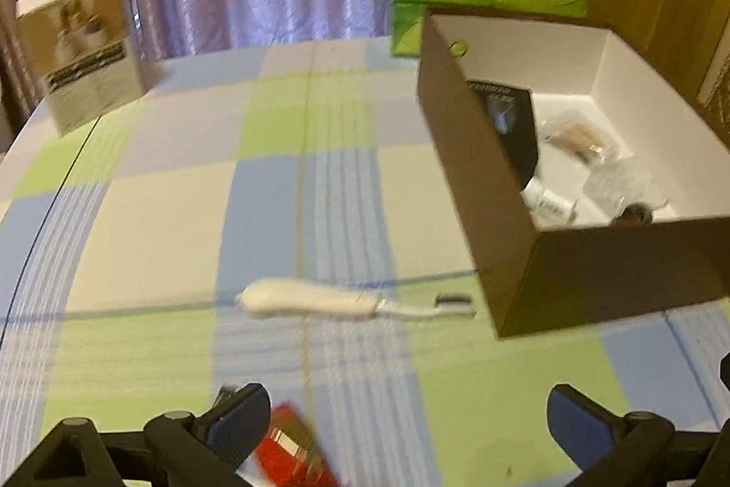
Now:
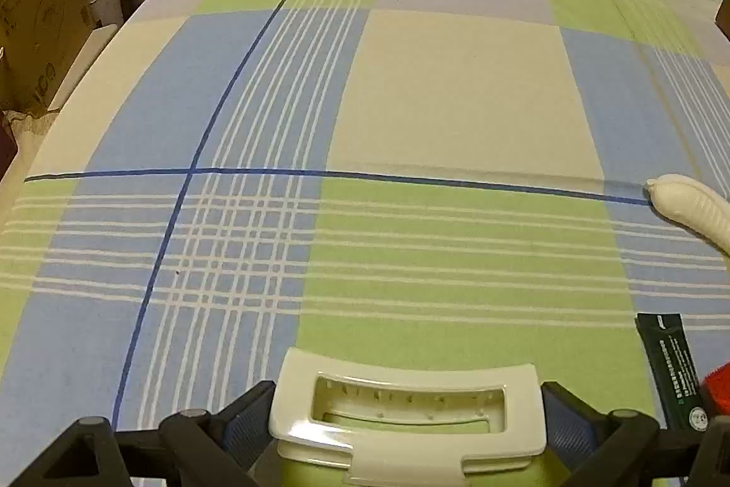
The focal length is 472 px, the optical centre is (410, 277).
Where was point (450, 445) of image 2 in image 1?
hidden
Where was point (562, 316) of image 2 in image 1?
[163, 387]
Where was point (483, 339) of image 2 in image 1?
[120, 403]
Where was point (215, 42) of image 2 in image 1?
[23, 223]
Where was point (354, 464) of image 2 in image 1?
hidden
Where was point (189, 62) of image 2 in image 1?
[10, 240]
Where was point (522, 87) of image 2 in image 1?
[184, 229]
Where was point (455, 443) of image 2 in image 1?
hidden
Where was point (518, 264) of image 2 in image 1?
[146, 359]
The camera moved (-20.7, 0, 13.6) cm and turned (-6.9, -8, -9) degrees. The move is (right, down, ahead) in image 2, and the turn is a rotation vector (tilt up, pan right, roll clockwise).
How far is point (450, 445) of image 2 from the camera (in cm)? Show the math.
Same point in image 1: hidden, so can't triangulate
Depth ≈ 12.9 cm
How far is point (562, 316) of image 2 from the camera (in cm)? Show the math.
Same point in image 1: (163, 387)
Lens distortion: too large to triangulate
Depth ≈ 19.3 cm
